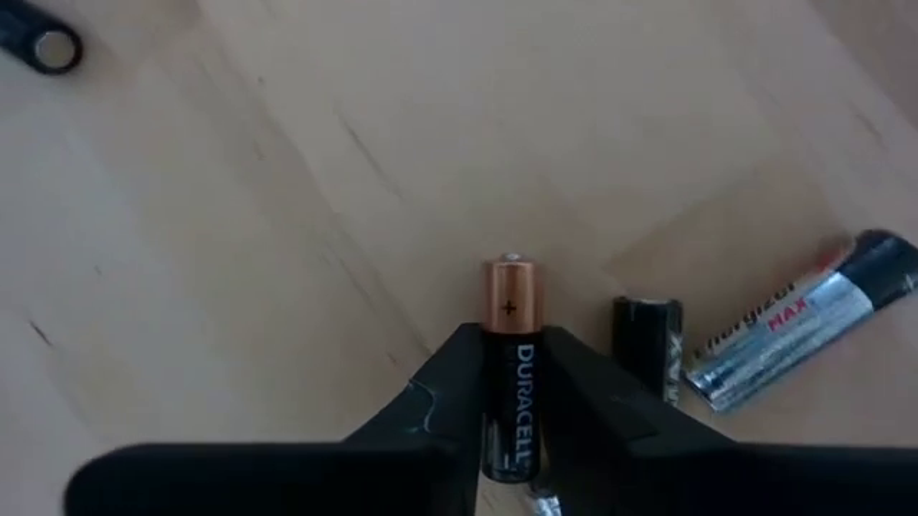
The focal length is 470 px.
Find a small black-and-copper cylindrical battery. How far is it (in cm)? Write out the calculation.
Location: (646, 320)
Edges: (613, 351), (682, 351)
Size in the image = 682 - 613 = 69 px
Real size ≈ 1.3 cm
Depth = focal length × real size / size in the image = 470 × 1.3 / 69 = 8.9 cm
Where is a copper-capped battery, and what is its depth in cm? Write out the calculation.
Location: (511, 271)
Edges: (485, 293), (541, 293)
Size in the image = 541 - 485 = 56 px
Real size ≈ 1.1 cm
Depth = focal length × real size / size in the image = 470 × 1.1 / 56 = 9.2 cm
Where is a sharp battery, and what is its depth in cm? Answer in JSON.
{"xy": [858, 280], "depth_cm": 9.0}
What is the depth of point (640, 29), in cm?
10.0
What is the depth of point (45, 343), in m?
0.124
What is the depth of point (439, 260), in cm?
10.9
